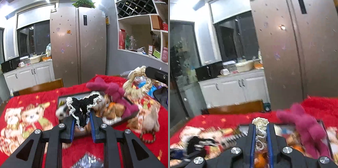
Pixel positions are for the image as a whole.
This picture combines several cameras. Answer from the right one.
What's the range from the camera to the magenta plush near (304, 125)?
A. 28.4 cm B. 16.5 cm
A
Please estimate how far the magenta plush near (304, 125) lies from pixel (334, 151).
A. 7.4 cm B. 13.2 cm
B
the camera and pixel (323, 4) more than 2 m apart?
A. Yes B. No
B
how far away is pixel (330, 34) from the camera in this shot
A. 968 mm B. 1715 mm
A
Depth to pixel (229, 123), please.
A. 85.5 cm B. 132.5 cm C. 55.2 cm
C
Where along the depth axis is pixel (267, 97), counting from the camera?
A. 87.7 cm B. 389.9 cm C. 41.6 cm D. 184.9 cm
D
